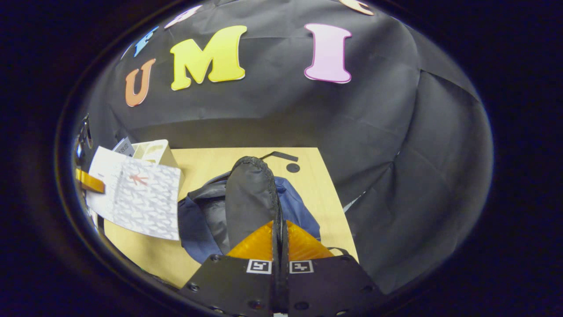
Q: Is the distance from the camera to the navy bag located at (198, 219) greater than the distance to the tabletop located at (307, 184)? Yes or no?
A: no
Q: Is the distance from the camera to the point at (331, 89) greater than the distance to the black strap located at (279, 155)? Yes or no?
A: no
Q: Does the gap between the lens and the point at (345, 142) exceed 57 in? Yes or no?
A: no
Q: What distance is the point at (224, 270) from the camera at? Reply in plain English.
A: In this image, the depth of the point at (224, 270) is roughly 0.057 m.
